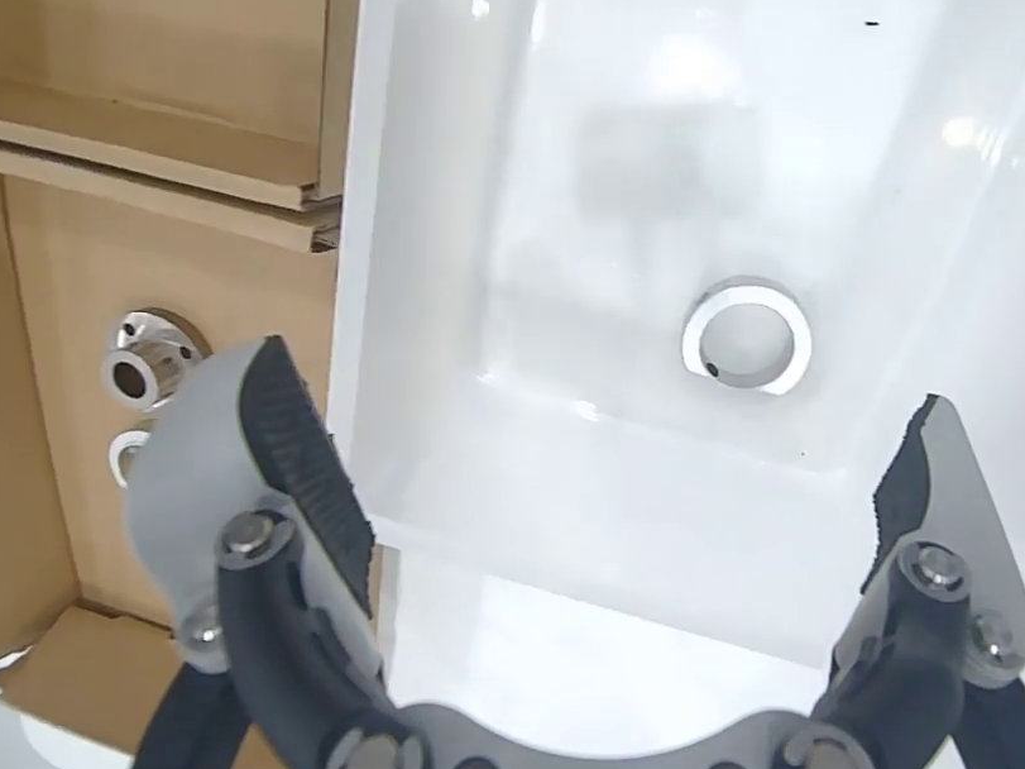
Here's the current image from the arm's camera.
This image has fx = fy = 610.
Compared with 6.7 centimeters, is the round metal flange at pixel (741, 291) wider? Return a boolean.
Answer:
False
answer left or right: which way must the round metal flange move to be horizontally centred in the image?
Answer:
Left.
